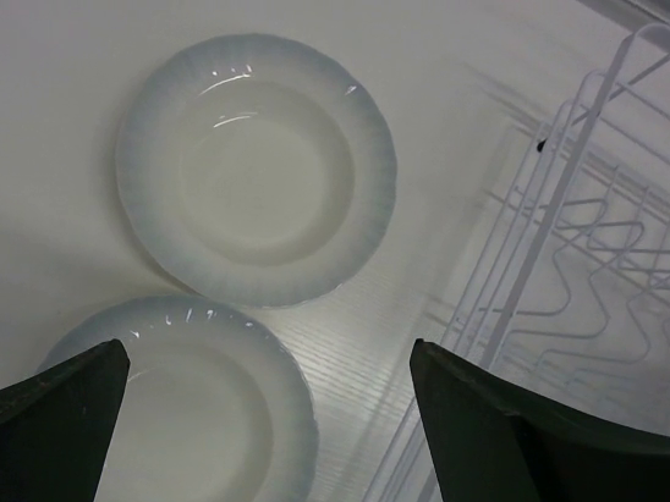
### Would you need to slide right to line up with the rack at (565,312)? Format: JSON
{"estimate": true}

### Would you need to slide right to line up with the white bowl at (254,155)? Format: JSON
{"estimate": false}

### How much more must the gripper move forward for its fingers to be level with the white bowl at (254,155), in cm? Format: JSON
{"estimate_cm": 20.7}

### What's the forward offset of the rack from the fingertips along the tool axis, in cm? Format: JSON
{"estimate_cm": 14.9}

